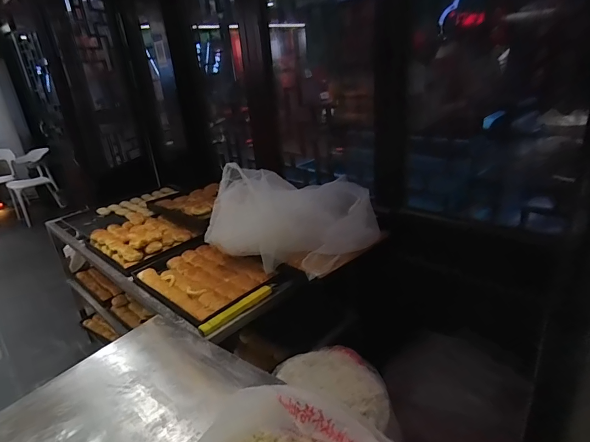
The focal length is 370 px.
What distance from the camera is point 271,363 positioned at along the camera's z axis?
4.032 ft

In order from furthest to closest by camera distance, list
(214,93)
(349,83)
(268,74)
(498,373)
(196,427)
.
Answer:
1. (214,93)
2. (268,74)
3. (349,83)
4. (498,373)
5. (196,427)

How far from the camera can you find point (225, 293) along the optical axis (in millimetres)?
1071

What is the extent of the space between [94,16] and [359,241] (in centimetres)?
201.4

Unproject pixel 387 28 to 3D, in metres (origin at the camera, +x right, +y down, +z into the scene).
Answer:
(0.271, -0.567, 1.096)

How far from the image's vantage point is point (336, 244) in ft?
3.685

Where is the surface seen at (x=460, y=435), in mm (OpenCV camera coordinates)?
(411, 534, 930)

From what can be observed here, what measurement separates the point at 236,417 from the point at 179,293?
529mm

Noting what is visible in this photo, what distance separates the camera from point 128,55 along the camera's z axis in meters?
2.256

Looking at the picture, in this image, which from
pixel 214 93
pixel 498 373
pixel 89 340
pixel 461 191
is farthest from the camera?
pixel 214 93

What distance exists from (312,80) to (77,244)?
117.6 centimetres

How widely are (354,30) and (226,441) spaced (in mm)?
1247

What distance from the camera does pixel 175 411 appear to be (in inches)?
27.41

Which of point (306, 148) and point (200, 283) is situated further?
point (306, 148)

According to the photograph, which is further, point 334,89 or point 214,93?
point 214,93

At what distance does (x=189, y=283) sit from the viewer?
1.134 meters

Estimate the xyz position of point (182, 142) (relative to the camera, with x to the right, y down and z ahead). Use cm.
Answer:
(-61.6, -43.1, 202.2)

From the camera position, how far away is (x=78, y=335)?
207.8cm

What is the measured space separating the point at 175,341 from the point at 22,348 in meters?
1.757

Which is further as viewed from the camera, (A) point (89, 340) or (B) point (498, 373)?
(A) point (89, 340)

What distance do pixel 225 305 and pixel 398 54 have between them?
0.880 meters

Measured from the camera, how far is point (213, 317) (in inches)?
38.59

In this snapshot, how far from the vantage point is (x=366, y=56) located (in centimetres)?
128.6
